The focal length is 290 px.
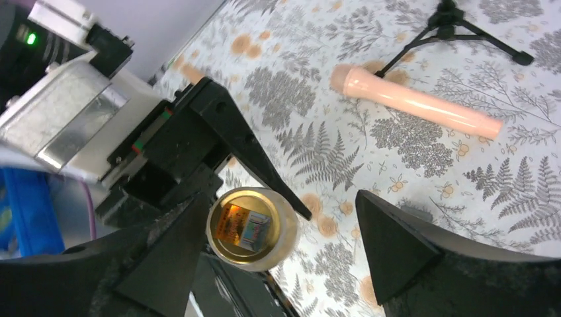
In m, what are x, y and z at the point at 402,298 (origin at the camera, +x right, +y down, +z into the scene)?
(0.037, 0.042, 0.087)

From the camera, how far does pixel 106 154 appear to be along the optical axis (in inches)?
6.26

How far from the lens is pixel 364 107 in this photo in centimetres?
44.6

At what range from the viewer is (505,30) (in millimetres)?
393

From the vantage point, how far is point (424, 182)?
38.6cm

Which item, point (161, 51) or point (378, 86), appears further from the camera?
point (161, 51)

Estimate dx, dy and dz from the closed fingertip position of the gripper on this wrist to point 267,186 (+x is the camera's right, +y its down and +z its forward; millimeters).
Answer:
(-11, 0, 61)

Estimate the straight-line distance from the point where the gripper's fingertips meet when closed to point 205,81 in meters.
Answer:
0.081

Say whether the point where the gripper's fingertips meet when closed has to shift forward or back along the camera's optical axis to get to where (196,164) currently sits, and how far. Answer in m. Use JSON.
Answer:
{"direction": "forward", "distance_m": 0.051}

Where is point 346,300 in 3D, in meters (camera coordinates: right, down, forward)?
(0.086, 0.190, 0.388)

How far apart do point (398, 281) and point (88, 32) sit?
0.150 m

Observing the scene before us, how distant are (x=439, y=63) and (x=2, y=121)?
47.5 cm

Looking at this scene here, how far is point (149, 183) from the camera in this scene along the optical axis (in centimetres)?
18.9

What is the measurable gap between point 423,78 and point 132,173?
0.410m

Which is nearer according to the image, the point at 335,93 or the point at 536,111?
the point at 536,111

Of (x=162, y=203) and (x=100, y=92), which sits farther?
(x=162, y=203)

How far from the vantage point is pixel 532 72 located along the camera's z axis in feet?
1.205

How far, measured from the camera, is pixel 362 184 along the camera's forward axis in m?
0.418

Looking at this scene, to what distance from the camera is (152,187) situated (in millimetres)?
192

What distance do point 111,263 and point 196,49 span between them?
2.133 ft

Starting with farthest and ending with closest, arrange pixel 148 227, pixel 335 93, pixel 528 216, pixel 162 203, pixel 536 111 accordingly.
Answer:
pixel 335 93 → pixel 536 111 → pixel 528 216 → pixel 162 203 → pixel 148 227

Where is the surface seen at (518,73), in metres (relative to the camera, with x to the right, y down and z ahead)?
(0.311, -0.117, 0.373)

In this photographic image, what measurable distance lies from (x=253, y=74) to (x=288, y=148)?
176 millimetres

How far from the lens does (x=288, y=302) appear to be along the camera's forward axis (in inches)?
16.54

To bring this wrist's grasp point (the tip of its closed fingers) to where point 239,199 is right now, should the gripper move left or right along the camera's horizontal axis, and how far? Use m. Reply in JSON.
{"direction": "left", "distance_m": 0.022}

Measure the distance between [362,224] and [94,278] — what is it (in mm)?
104

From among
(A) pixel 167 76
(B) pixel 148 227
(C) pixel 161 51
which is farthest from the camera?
(C) pixel 161 51
